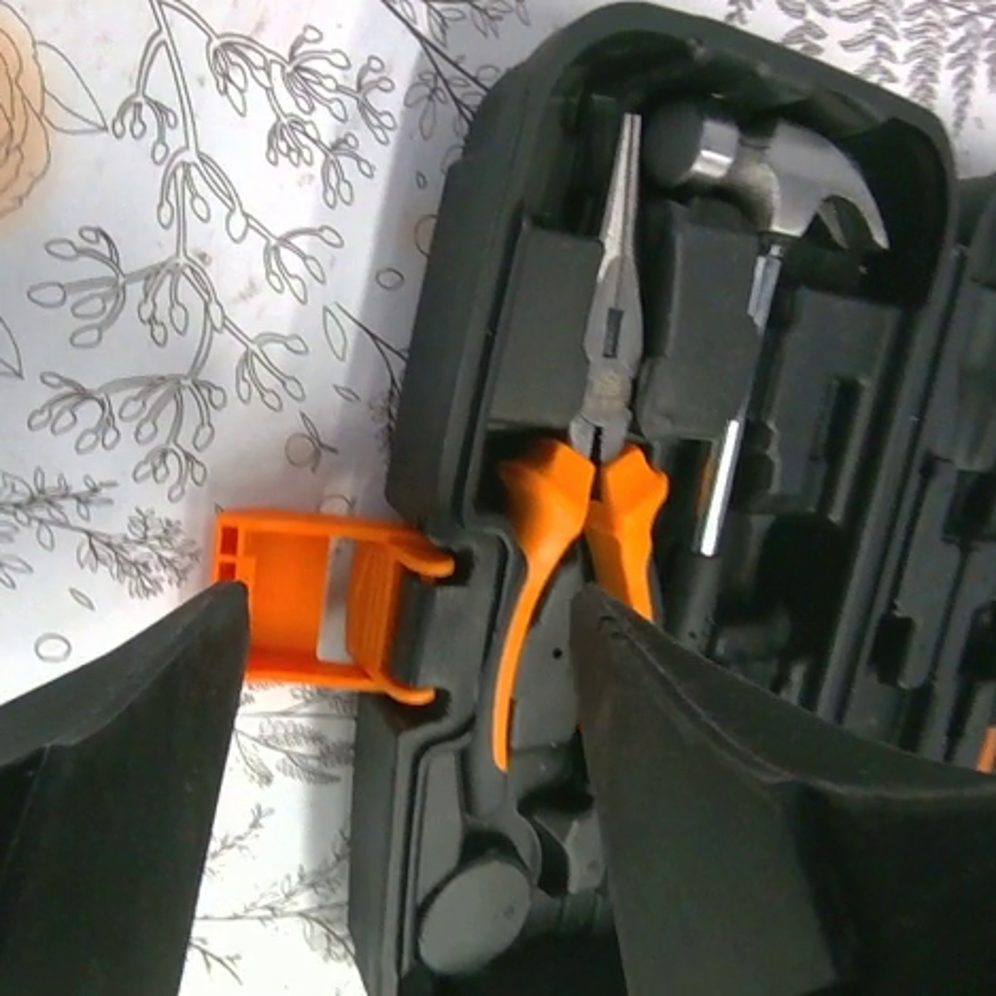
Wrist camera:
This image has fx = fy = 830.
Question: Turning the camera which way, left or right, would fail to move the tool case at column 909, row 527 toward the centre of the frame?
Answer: left

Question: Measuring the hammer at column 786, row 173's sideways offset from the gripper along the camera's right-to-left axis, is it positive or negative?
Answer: negative

